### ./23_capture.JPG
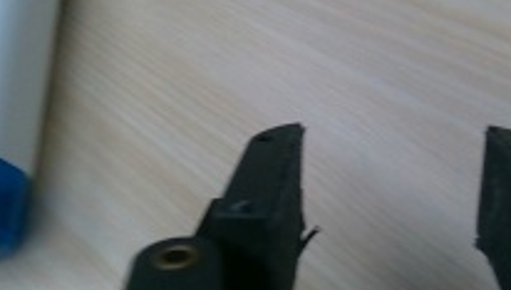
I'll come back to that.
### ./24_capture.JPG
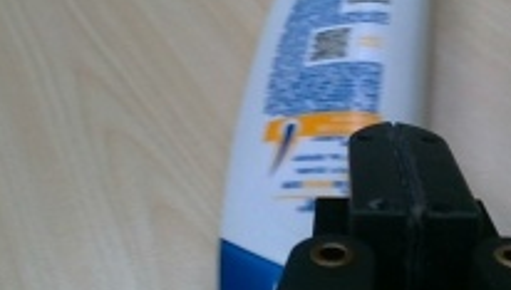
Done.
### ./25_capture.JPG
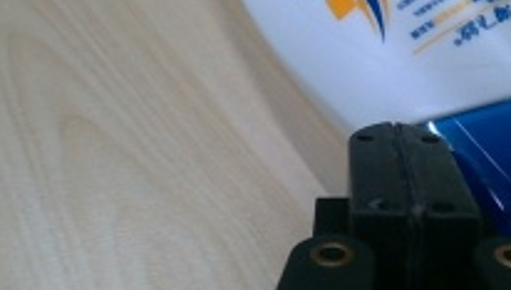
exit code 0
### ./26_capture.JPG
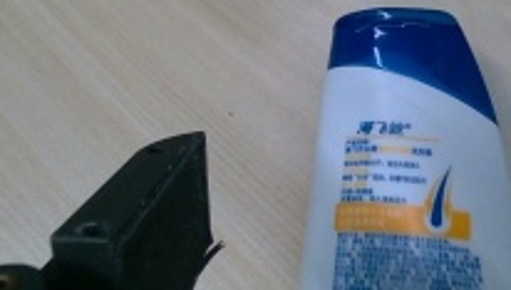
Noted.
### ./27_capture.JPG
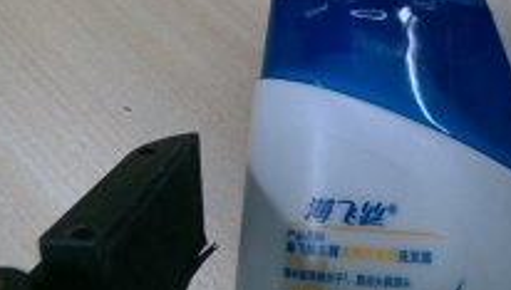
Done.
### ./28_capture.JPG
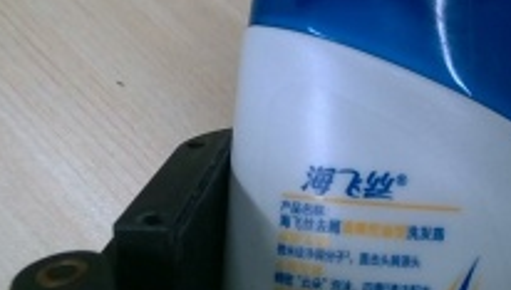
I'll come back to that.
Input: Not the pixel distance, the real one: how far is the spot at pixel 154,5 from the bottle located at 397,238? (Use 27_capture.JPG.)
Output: 3.5 inches
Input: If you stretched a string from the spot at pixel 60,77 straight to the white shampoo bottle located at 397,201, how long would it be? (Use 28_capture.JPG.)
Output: 4.0 inches
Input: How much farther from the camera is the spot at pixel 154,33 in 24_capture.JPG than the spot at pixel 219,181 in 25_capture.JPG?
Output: 3.9 inches
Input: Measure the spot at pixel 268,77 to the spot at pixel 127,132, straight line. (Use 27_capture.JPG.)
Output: 2.1 inches
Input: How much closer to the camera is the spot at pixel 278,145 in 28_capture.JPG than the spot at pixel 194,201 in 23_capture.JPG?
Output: 2.9 inches
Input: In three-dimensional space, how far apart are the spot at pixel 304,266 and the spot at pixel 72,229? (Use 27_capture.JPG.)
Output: 1.4 inches
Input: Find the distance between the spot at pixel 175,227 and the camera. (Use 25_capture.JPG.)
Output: 5.6 inches
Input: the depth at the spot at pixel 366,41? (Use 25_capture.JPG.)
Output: 4.7 inches
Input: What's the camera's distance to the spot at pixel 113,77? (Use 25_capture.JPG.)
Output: 6.7 inches
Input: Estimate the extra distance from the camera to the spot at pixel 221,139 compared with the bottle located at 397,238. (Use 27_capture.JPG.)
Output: 1.9 inches
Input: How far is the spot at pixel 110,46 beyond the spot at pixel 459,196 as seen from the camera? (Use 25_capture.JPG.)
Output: 4.0 inches
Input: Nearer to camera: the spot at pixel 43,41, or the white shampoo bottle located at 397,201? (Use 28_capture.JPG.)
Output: the white shampoo bottle located at 397,201
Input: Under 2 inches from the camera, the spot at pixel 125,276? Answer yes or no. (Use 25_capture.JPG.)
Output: no
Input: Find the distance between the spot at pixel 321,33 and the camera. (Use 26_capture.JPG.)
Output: 8.1 inches
